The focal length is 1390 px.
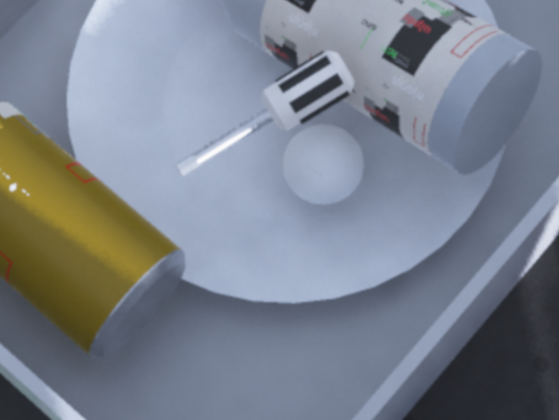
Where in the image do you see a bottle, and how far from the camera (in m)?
(373, 29), 0.644 m

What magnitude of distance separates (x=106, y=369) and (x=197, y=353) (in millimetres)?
46

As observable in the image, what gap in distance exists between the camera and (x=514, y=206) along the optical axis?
0.71 m

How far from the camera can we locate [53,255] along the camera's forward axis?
2.055 feet

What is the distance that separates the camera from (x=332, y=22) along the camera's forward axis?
0.65 metres

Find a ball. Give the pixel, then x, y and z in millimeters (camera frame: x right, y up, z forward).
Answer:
(323, 164), at (21, 22, 675)

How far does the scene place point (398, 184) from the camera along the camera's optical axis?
27.90 inches

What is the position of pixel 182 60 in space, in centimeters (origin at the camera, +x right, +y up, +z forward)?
(-5.1, 7.9, 73.8)

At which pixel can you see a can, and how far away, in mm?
(48,228), 628 mm

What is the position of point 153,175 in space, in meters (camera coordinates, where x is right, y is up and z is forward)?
(-0.064, 0.018, 0.711)

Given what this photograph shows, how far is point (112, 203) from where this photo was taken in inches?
25.36

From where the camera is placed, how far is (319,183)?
0.68 m

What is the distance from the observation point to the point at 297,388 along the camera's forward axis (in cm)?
68.2

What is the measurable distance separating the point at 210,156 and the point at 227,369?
4.35 inches

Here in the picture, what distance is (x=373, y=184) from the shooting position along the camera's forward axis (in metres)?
0.71
